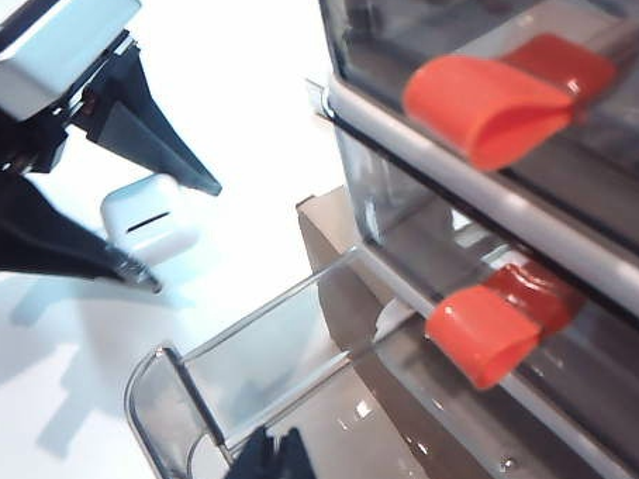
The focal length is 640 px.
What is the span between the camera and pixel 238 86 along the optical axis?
515 millimetres

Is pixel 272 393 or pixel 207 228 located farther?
pixel 207 228

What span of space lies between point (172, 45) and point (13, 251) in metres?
0.349

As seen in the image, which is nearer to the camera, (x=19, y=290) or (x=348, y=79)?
(x=348, y=79)

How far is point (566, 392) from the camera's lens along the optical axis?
12.5cm

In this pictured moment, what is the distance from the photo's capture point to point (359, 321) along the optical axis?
26.4 centimetres

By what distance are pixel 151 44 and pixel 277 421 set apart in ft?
1.373

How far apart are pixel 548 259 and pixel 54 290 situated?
0.346 meters

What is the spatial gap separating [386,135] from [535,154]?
0.117 ft

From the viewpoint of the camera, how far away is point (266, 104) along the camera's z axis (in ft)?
1.608

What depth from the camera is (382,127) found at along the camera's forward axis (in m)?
0.124

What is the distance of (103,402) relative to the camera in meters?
0.328

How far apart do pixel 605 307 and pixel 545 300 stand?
0.018 m

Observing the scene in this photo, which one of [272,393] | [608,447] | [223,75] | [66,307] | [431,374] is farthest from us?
[223,75]

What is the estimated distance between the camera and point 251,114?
0.484m

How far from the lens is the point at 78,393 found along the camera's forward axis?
33.4 centimetres

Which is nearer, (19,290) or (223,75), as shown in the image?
(19,290)

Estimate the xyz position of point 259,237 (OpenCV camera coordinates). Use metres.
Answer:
(-0.036, -0.001, 0.390)

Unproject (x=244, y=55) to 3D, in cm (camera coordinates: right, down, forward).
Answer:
(-6.5, -15.9, 55.0)

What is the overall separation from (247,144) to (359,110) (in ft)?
1.111

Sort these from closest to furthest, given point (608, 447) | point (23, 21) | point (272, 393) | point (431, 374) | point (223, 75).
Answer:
1. point (608, 447)
2. point (431, 374)
3. point (23, 21)
4. point (272, 393)
5. point (223, 75)

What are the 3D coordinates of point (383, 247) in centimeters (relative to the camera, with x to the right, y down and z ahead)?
(1.7, 0.2, 17.3)

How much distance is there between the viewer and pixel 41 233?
282 millimetres
